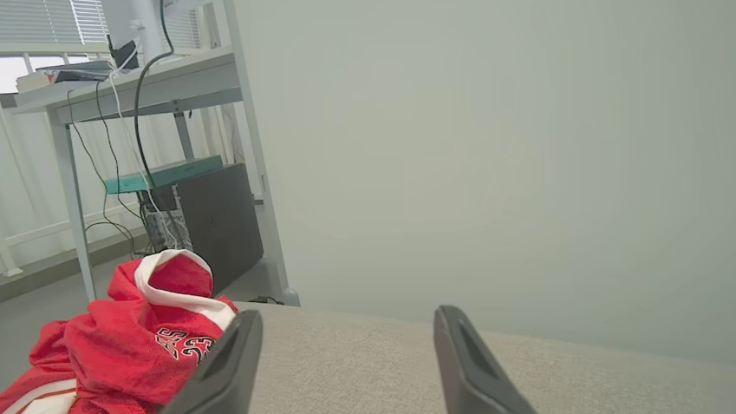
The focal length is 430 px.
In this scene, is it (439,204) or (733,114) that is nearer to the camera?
(733,114)

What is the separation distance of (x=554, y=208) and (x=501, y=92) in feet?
0.608

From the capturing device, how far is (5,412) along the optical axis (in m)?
0.325

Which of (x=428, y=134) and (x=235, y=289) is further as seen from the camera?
(x=235, y=289)

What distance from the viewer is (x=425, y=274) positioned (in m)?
0.776

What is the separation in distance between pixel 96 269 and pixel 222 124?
59.71 inches

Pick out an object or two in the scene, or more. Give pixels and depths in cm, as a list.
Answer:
- garment [107, 357]: 32.4 cm

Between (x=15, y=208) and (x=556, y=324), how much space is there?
239.3 cm

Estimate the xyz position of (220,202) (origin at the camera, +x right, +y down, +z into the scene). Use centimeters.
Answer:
(-58.1, -1.7, 166.6)

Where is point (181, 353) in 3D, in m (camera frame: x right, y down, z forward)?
(-0.166, 0.128, 0.353)

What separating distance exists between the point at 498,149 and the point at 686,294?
32.9cm

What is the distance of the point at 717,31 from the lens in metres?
0.539

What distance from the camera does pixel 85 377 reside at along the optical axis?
32.3cm

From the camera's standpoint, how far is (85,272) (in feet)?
4.942

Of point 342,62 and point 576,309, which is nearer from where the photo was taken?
point 576,309

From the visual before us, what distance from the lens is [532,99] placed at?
2.109 feet

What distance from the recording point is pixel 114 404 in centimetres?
31.4

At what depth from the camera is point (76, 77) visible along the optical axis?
3.809 feet
